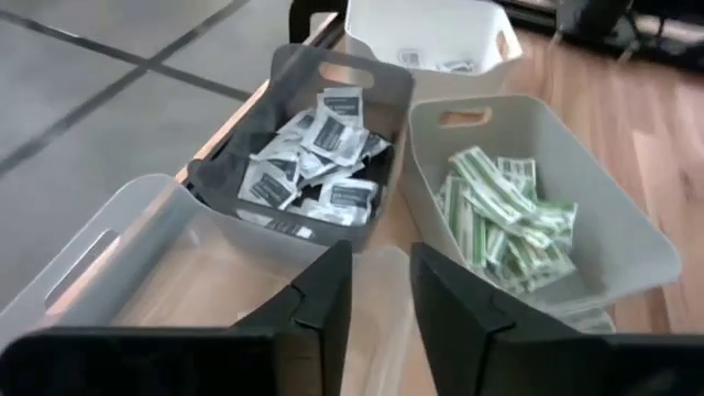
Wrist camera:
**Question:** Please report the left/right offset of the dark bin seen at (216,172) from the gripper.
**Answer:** Looks like 13.0 centimeters left.

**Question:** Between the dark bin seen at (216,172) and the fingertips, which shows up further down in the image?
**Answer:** In the image, the fingertips appear further down.

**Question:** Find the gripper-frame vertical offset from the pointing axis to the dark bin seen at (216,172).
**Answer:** Move the gripper 2.4 centimeters down.

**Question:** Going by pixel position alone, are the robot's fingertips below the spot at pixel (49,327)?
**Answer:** No.

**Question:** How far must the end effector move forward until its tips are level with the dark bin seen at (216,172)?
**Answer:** Around 19.9 centimeters to go.

